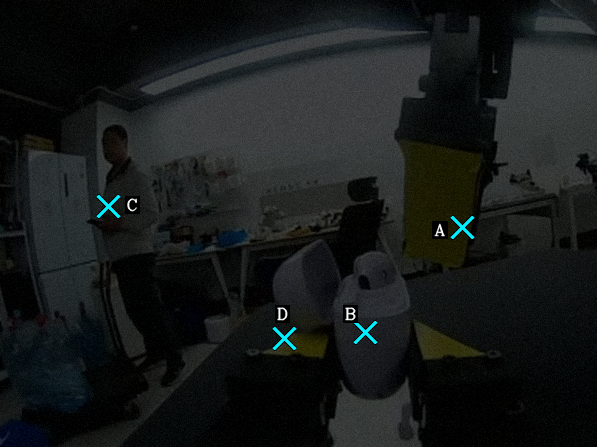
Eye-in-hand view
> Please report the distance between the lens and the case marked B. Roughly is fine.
Around 0.1 m.
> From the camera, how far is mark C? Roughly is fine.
Around 1.9 m.
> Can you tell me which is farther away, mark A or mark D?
Mark D.
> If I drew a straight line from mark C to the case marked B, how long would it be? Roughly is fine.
Around 2.2 m.
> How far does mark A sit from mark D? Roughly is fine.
Around 0.4 m.
